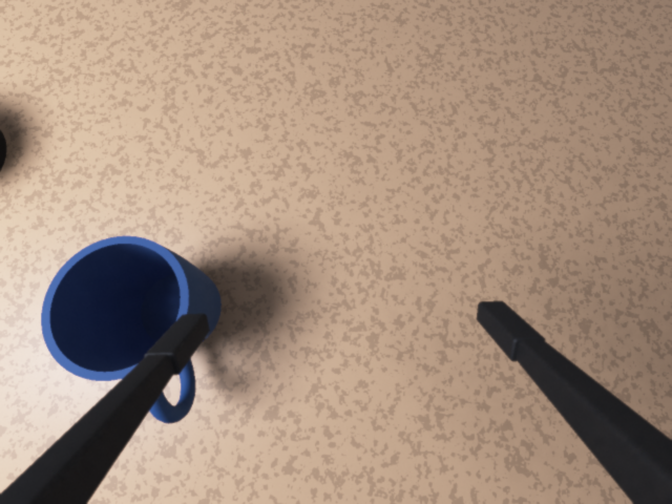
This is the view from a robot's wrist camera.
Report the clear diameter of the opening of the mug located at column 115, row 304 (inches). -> about 3 inches
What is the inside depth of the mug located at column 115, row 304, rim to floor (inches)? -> about 3 inches
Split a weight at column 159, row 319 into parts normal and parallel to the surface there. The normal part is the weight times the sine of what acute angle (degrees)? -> about 90 degrees
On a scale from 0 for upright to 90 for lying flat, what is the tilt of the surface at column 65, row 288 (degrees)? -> about 2 degrees
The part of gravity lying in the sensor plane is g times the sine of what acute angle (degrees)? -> about 13 degrees
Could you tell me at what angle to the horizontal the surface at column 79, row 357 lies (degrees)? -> about 88 degrees
